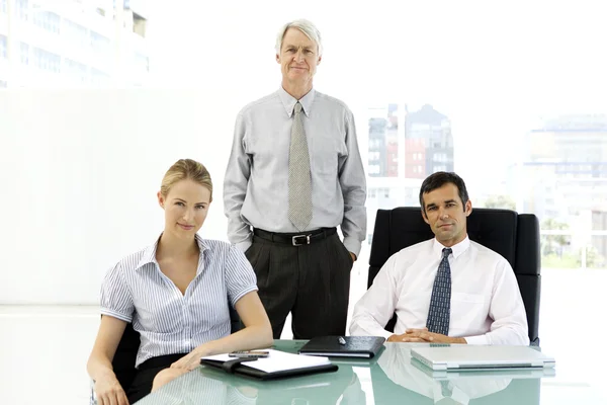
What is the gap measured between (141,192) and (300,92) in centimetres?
457

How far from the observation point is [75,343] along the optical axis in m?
5.32

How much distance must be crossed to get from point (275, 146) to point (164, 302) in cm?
106

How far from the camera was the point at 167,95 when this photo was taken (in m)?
7.12

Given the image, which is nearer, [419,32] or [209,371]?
[209,371]

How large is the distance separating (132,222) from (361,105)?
2584 millimetres

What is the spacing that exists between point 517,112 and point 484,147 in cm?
53

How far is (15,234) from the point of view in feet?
23.8

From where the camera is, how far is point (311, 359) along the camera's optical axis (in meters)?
1.64

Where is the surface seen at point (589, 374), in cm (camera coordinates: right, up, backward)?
(67, -40, -168)

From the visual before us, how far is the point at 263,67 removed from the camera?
697 cm

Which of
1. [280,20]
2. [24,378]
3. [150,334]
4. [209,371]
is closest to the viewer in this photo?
[209,371]

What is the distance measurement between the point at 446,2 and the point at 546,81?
146 centimetres

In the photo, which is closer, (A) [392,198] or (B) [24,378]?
(B) [24,378]

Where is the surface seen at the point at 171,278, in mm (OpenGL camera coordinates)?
(-381, -220, -2062)

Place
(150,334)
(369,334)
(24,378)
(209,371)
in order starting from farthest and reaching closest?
(24,378)
(369,334)
(150,334)
(209,371)

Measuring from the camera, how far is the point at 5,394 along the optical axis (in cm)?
376

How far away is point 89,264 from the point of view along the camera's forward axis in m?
7.22

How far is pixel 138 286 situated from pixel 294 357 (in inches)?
22.6

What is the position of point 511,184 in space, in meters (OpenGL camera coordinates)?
(2.42, 0.21, -8.34)

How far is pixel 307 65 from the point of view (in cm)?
281

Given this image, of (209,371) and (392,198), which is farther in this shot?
(392,198)

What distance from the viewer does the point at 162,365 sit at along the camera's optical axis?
194cm
